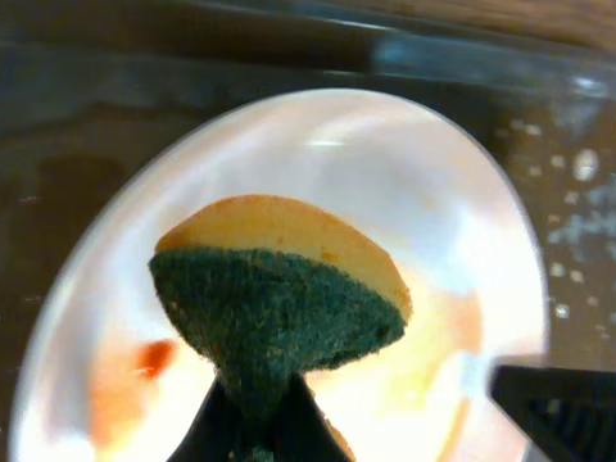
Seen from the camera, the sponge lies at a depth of 7.3 centimetres.
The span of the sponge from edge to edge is 4.1 centimetres.
